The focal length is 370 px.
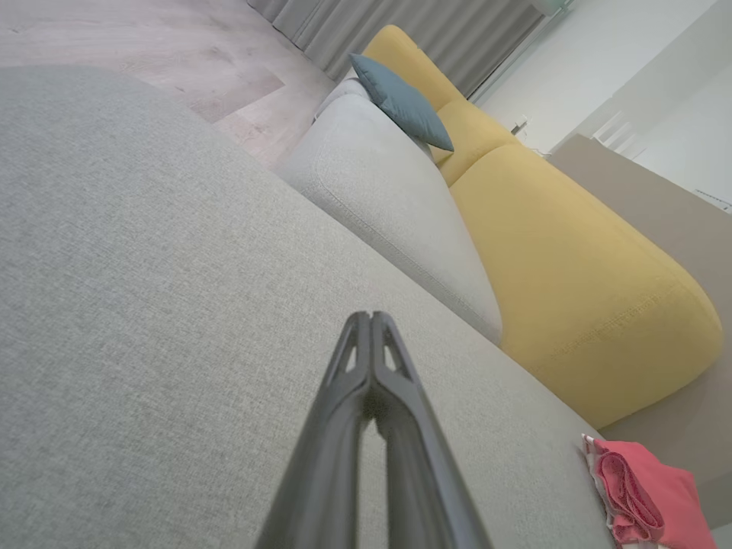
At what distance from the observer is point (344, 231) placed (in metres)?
0.480

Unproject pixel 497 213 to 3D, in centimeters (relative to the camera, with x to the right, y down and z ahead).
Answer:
(43.7, -20.4, 124.8)

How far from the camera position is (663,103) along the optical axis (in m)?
1.694

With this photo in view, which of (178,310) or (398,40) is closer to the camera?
(178,310)

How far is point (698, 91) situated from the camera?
1638 mm

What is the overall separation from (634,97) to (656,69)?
13.3 cm

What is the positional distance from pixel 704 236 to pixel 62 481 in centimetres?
134.4

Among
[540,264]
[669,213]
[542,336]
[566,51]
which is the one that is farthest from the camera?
[566,51]

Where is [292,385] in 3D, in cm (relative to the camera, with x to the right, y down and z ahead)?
(-4.7, 7.1, 23.5)

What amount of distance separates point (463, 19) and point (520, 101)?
1286 millimetres

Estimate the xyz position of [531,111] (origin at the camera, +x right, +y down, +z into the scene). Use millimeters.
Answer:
(1015, -1002, 2311)

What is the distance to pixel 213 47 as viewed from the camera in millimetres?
1791

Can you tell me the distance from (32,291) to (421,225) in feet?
2.187

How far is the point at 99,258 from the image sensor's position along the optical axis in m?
0.205

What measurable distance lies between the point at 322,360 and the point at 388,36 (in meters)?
2.905

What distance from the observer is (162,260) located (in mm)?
233

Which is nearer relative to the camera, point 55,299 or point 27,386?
point 27,386

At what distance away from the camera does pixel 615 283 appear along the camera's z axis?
0.735 m

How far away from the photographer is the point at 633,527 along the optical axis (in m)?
0.374

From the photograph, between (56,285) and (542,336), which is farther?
(542,336)

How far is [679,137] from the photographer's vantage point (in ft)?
5.163

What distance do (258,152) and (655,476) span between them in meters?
1.391

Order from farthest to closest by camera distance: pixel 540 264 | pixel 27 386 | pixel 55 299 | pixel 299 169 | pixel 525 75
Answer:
1. pixel 525 75
2. pixel 540 264
3. pixel 299 169
4. pixel 55 299
5. pixel 27 386
